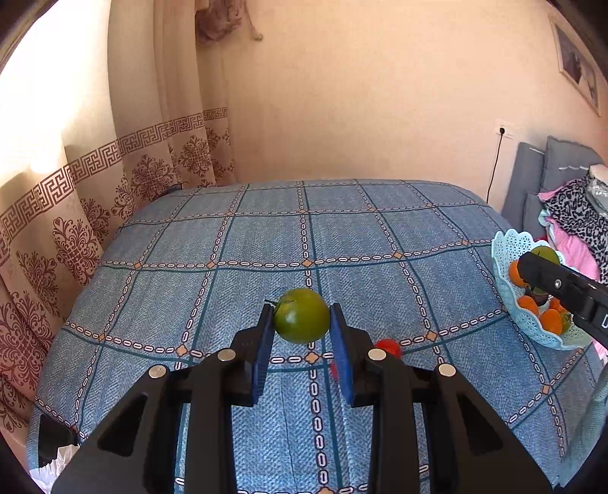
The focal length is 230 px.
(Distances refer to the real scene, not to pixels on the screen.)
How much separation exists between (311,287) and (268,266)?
0.064 m

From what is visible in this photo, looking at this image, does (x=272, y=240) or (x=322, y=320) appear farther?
(x=272, y=240)

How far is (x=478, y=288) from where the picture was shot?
0.788 ft

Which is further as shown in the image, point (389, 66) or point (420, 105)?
point (420, 105)

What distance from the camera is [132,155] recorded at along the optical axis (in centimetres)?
44.8

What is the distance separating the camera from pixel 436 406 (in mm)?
53

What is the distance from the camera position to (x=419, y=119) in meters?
0.906

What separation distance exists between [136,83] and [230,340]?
598 millimetres

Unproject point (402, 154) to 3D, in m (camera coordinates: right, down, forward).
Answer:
(0.508, -0.486, 1.023)

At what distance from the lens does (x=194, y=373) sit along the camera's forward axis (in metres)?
0.065

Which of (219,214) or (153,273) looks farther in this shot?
(219,214)

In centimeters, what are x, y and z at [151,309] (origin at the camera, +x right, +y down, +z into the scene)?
(-18.0, 7.0, 23.3)

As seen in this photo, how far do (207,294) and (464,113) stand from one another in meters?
1.362

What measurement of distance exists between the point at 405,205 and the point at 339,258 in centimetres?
21.2

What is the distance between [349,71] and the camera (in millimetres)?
800

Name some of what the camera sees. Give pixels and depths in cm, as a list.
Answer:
- green tomato [301, 315]: 10.8 cm

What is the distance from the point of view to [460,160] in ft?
3.284

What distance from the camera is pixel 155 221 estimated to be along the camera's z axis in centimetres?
38.8
